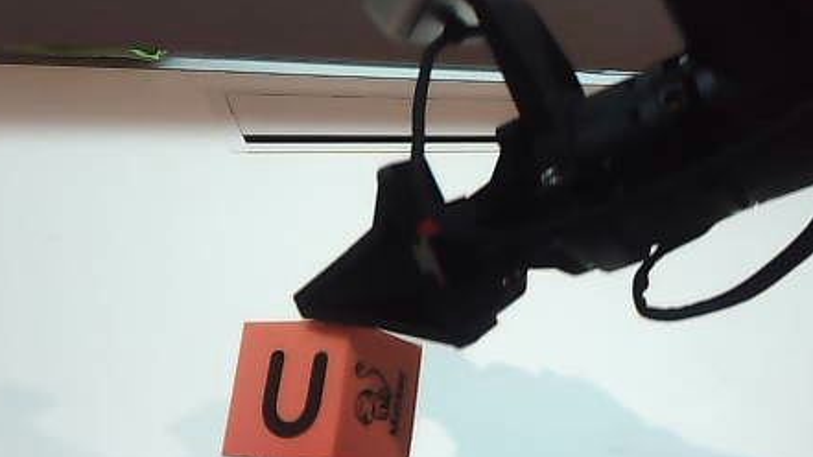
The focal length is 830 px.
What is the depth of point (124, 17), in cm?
70.6
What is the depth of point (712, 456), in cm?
48.4
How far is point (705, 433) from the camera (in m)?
0.498
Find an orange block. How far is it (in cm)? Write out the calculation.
Position in the image: (325, 395)
Edge pixels: (234, 384), (413, 404)
Apparent size = sqrt((413 - 234)**2 + (404 - 384)**2) = 180 px
True size ~ 7.3 cm
Distance = focal length * true size / apparent size = 830 * 7.3 / 180 = 33.7 cm
